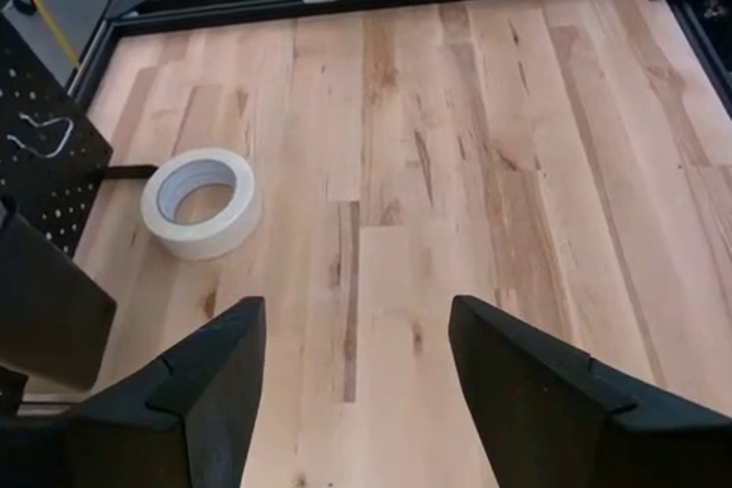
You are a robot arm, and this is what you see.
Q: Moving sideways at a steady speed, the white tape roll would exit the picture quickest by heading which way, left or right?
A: left
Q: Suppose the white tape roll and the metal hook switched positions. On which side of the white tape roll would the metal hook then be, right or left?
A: right
